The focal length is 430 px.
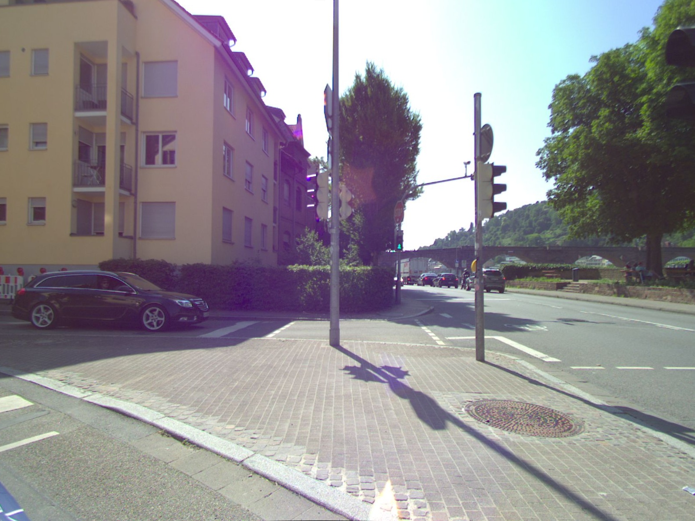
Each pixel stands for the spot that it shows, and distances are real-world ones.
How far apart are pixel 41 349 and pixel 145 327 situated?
3.00 meters

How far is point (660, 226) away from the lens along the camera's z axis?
28.3 meters

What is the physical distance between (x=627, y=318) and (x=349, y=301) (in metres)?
8.71

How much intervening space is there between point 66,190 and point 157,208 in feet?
10.7

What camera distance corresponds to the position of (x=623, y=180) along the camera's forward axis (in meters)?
30.7

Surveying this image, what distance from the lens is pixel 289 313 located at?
15117mm

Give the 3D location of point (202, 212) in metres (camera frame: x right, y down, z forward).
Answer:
(-5.70, -1.85, 16.70)

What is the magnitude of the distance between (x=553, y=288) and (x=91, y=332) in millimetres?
31137

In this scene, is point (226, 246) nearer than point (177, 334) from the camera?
No

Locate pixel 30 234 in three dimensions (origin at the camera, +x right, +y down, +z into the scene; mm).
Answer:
(-11986, -968, 15696)

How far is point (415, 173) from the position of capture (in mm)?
24686

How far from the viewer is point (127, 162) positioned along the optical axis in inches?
666

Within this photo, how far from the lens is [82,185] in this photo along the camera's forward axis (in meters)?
16.5

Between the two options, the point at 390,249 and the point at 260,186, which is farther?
the point at 260,186

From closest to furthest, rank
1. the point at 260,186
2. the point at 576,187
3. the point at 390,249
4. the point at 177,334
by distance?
the point at 177,334 < the point at 390,249 < the point at 260,186 < the point at 576,187

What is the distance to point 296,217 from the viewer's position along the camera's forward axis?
1286 inches

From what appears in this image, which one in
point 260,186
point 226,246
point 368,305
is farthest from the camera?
point 260,186

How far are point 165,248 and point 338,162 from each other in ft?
36.9

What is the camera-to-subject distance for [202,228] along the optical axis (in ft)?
54.7

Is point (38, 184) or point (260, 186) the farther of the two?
point (260, 186)

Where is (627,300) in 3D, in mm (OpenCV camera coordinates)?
(13997, 1937, 22588)

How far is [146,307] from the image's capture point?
10.3 m

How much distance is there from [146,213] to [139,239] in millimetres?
1020
